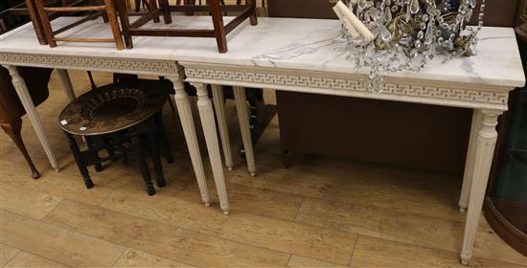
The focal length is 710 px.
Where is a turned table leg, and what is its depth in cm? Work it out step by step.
Pixel: (478, 177)
Endpoints: (465, 263), (490, 110)
Size in pixels = sqrt((490 - 465)**2 + (263 - 110)**2) = 155 px
Actual size ~ 62.3 cm
Depth = focal length * actual size / size in pixels = 710 * 62.3 / 155 = 285.4 cm
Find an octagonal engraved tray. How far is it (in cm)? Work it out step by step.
Pixel: (113, 107)
Endpoints: (60, 123), (168, 91)
Size in pixels = sqrt((168 - 60)**2 + (123 - 91)**2) = 113 px
Actual size ~ 59.2 cm
Depth = focal length * actual size / size in pixels = 710 * 59.2 / 113 = 372.0 cm
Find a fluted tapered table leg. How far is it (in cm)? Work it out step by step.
Pixel: (212, 144)
Endpoints: (200, 83), (226, 213)
Size in pixels = sqrt((226 - 200)**2 + (213 - 83)**2) = 133 px
Actual size ~ 61.5 cm
Depth = focal length * actual size / size in pixels = 710 * 61.5 / 133 = 328.3 cm
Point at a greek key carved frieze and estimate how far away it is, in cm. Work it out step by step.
Pixel: (352, 86)
Endpoints: (185, 72), (507, 98)
Size in pixels = sqrt((507 - 185)**2 + (98 - 72)**2) = 323 px
Actual size ~ 129.6 cm
Depth = focal length * actual size / size in pixels = 710 * 129.6 / 323 = 284.9 cm
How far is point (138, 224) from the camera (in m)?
3.594
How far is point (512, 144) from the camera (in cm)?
315.5
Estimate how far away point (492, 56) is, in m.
2.720
